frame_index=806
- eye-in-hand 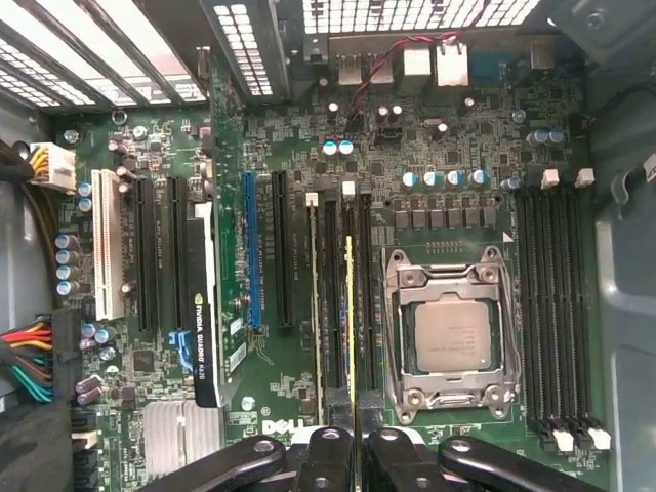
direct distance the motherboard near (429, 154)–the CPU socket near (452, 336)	10.9 cm
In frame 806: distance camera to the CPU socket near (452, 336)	23.4 cm
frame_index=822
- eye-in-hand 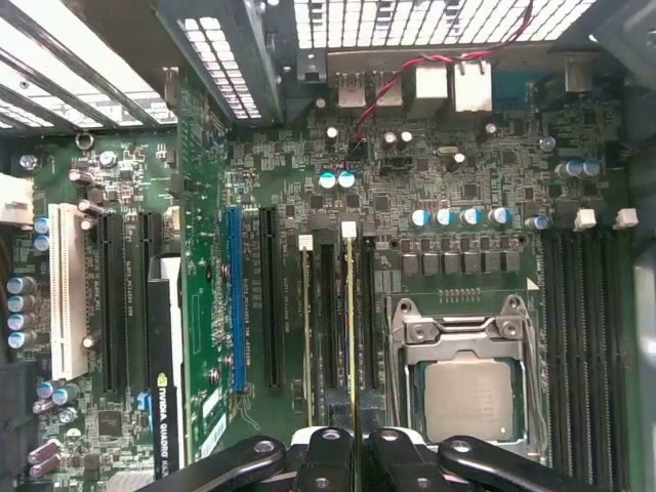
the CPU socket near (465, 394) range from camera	20.1 cm
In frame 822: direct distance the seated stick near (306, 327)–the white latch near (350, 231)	4.9 cm
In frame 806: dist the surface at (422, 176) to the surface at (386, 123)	3.9 cm
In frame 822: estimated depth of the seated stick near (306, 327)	17.8 cm
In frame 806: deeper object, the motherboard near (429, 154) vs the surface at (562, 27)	the motherboard near (429, 154)
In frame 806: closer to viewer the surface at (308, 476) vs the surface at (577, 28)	the surface at (308, 476)
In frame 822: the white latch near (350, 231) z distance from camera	19.1 cm
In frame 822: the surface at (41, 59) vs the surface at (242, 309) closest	the surface at (41, 59)
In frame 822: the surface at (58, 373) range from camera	19.3 cm
